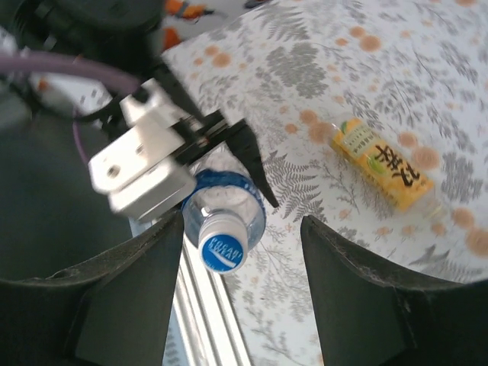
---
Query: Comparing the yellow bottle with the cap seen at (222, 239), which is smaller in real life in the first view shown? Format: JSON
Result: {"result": "cap"}
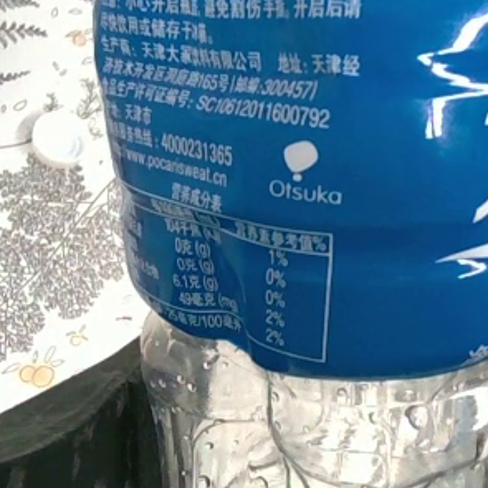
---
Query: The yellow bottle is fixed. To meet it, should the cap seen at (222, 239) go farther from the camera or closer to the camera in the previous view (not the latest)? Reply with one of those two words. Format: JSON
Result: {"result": "farther"}
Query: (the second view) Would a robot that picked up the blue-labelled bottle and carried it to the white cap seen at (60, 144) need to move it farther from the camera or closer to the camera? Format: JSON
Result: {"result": "farther"}
